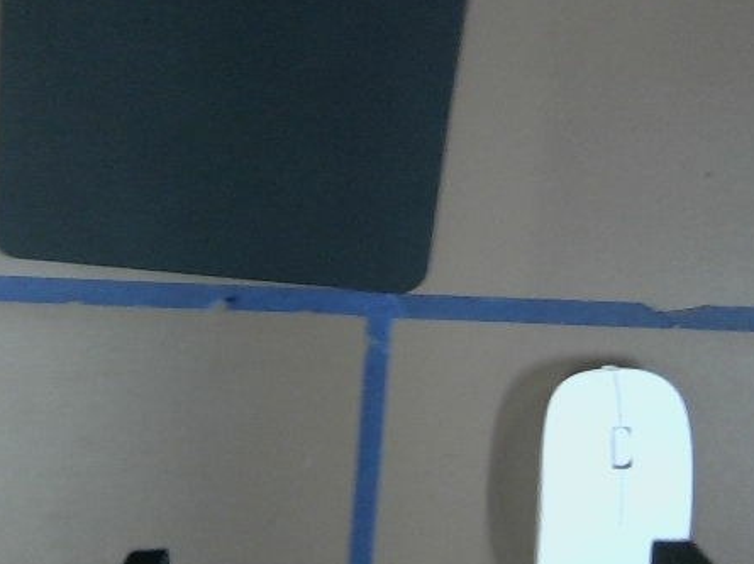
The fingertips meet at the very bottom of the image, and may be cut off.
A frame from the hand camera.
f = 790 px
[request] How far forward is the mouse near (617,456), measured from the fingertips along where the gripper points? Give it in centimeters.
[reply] Around 13.4 centimeters.
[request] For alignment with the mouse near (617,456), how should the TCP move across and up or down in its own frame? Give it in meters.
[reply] 0.089 meters to the right, 0.024 meters down.
